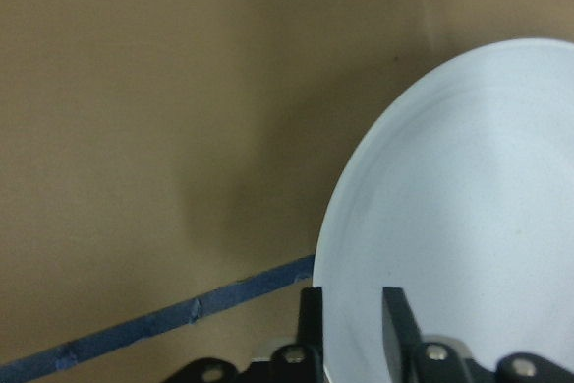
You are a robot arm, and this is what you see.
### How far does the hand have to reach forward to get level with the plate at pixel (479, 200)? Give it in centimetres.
6.3 centimetres

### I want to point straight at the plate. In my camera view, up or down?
up

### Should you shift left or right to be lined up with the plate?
right

